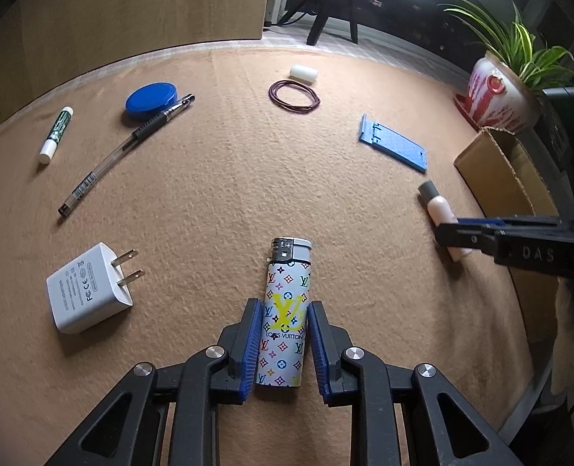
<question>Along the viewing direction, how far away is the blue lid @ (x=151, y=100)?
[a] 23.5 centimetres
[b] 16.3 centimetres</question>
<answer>[b] 16.3 centimetres</answer>
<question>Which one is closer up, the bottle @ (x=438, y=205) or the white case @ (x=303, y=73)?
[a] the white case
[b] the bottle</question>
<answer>[b] the bottle</answer>
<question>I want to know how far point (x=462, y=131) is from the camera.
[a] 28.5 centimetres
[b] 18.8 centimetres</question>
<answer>[a] 28.5 centimetres</answer>
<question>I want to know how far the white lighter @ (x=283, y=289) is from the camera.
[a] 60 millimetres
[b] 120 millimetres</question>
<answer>[b] 120 millimetres</answer>
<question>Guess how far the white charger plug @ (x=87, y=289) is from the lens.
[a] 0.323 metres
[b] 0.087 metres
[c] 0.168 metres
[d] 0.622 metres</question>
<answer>[b] 0.087 metres</answer>
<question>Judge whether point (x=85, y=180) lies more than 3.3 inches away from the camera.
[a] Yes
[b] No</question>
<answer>[a] Yes</answer>
